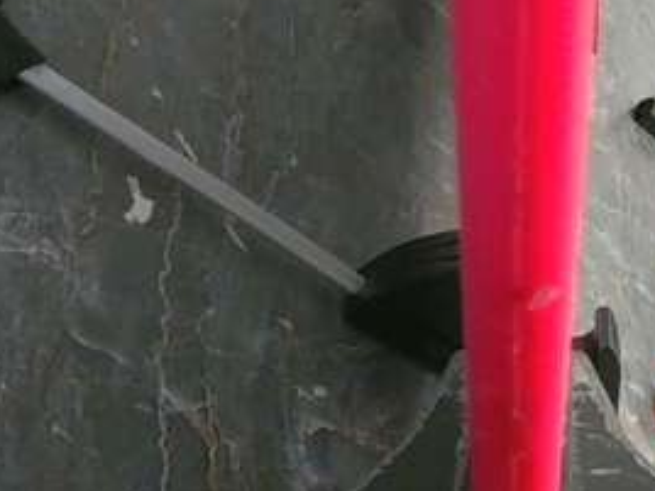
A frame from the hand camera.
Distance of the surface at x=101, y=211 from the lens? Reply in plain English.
From where the picture was taken, the surface at x=101, y=211 is about 8.3 inches away.
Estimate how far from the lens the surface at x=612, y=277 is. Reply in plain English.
The surface at x=612, y=277 is at a depth of 13.4 inches.
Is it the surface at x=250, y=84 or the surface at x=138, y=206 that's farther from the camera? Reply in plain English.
Of the two, the surface at x=250, y=84 and the surface at x=138, y=206, the farther is the surface at x=250, y=84.
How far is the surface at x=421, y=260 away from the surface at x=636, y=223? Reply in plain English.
Taking depth into account, the surface at x=421, y=260 and the surface at x=636, y=223 are 6.5 inches apart.
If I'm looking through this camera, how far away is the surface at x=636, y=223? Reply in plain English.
The surface at x=636, y=223 appears at a camera distance of 14.7 inches.
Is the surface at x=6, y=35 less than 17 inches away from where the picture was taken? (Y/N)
Y.
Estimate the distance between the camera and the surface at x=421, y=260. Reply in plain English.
The range from the camera to the surface at x=421, y=260 is 9.3 inches.
